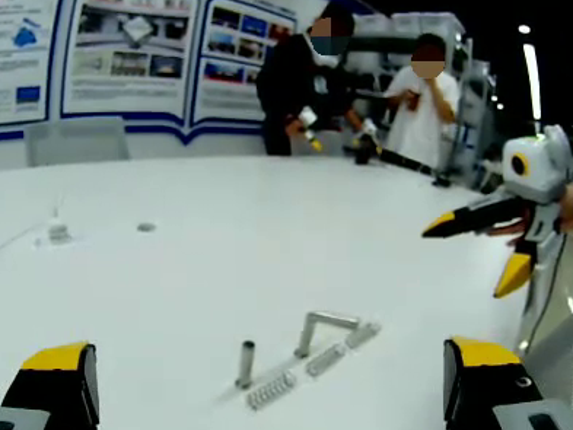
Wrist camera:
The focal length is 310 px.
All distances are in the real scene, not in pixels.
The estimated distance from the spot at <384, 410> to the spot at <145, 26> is 2.36 m.
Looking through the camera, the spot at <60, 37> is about 1.34 m away.
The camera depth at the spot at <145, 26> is 1.71 m.
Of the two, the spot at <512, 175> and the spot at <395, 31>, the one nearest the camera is the spot at <512, 175>.
